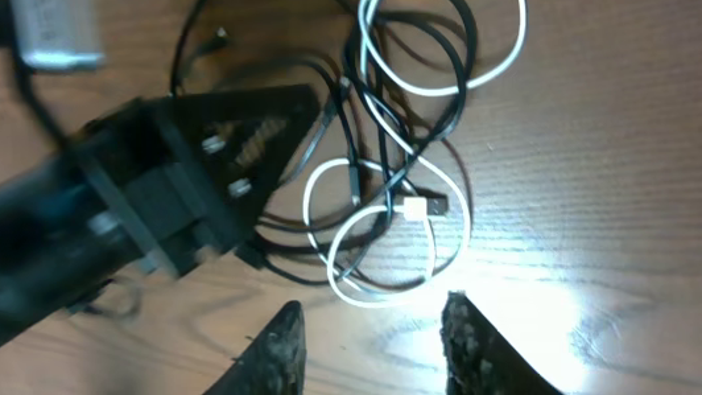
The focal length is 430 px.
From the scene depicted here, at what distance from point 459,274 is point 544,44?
14.8 centimetres

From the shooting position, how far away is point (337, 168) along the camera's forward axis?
297 mm

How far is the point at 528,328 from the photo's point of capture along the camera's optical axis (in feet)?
0.892

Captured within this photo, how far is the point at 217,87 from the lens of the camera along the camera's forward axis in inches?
12.60

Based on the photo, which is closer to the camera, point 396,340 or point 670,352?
point 670,352

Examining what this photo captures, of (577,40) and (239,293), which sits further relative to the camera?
(239,293)

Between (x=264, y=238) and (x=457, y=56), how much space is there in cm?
19.8

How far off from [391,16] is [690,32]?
0.502ft

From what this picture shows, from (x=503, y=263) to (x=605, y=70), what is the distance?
0.408 feet

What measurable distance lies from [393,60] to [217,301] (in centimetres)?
26.1

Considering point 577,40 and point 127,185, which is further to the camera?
point 577,40

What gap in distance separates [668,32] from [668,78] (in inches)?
0.87

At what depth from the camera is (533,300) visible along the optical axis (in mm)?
265

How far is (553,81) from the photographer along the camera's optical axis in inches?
8.90

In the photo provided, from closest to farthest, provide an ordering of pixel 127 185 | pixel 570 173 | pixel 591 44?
pixel 127 185
pixel 591 44
pixel 570 173

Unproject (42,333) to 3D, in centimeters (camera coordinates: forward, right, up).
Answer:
(52.7, -36.9, -16.3)

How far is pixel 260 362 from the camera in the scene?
74 millimetres

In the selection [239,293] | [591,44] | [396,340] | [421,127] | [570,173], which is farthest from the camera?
[239,293]

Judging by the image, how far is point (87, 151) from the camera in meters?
0.152

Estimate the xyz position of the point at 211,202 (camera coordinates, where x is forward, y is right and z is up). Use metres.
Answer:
(0.168, -0.054, -0.002)

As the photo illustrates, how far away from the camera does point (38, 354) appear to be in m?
0.545

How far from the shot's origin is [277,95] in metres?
0.196

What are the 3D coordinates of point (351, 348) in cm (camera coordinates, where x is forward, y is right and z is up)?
(33.6, 0.1, -11.7)
